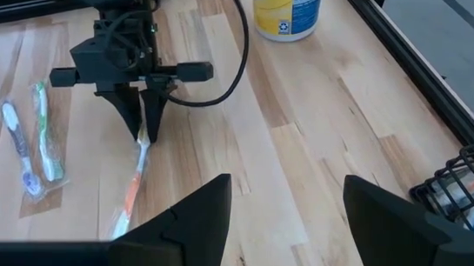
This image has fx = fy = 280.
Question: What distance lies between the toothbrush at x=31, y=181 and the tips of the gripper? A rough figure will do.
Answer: Approx. 368 mm.

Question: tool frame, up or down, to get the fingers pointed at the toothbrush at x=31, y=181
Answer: Down.

